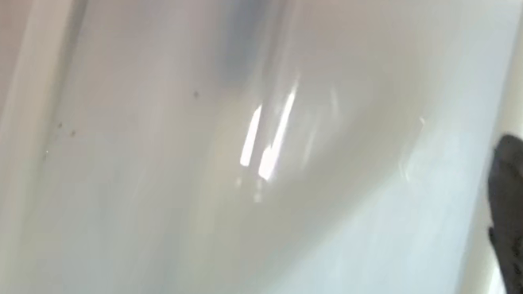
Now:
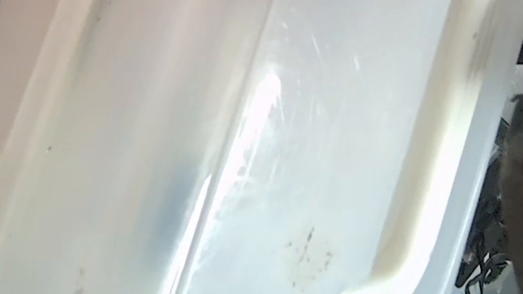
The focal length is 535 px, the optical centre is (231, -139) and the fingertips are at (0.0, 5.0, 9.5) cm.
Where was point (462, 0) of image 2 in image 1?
[519, 70]
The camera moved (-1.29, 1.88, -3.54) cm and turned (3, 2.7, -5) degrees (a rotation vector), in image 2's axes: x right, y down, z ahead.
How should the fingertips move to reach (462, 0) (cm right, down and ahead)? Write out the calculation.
Match in image 1: (519, 70)
Lens distortion: small
Without the rotation = (519, 70) rotated by (-3, -2.7, 5) degrees = (473, 121)
Shift in y = 121 - 0 = 121 px
Pixels from centre = 121 - (-139) = 260 px
Depth = (focal length * move down - pixels from centre * move ahead) / shift = (535 * 1.88 - 260 * (-3.54)) / 121 = (1005.8 - (-920.4)) / 121 = 1926.2 / 121 = 15.9 cm
Right of the camera ≈ 6.9 cm
Down from the camera ≈ 3.9 cm
From the fingertips = (right, down, depth) - fingertips = (6.9, 3.9, 15.9) - (0.0, 5.0, 9.5) = (6.9, -1.1, 6.4) cm
Would closing now pinch that exact spot? no
